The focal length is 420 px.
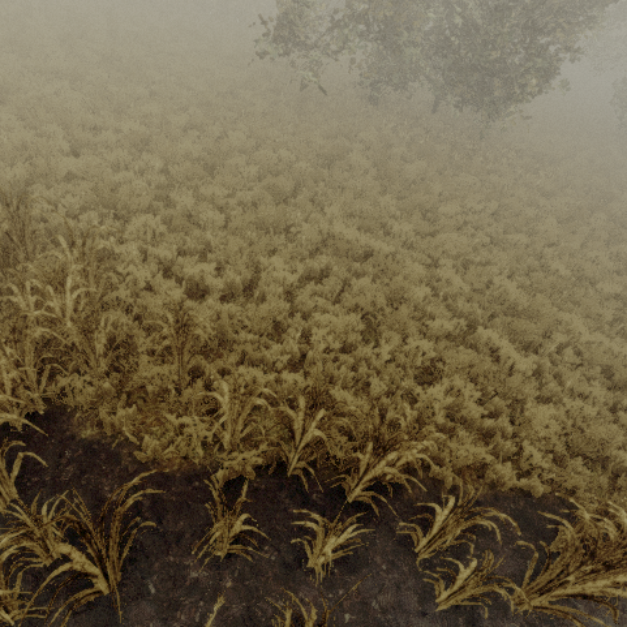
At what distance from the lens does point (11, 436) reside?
4.95 metres

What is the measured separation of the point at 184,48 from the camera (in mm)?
20253

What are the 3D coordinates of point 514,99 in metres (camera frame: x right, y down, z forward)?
(7.60, -8.09, 15.78)

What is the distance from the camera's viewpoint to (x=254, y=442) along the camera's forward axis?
5.53 metres

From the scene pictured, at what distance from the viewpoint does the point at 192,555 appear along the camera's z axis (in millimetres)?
4399

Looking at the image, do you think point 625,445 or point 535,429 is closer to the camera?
point 535,429

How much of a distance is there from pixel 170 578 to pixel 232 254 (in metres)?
5.41

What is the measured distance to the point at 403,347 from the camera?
23.8 feet

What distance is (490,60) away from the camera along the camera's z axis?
14896mm

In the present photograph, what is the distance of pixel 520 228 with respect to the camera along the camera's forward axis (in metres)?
12.4

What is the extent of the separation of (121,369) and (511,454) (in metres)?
5.78

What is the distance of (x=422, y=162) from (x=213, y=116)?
7188 millimetres

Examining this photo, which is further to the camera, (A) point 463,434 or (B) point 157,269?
(B) point 157,269

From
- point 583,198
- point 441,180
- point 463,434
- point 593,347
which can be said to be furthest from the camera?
point 583,198

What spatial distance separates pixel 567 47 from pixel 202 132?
12446 mm

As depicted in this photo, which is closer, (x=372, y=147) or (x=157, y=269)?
(x=157, y=269)

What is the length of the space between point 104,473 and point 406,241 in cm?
841

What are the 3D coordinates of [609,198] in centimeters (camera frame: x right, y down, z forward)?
(1160, -450, 1622)

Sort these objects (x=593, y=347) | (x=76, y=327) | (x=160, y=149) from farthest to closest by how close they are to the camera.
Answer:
(x=160, y=149)
(x=593, y=347)
(x=76, y=327)

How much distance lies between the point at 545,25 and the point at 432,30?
180 inches

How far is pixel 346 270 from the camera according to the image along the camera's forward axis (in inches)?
359

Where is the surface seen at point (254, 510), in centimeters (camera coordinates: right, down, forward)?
(-69, 232, 488)

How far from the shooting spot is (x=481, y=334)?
7.81 m
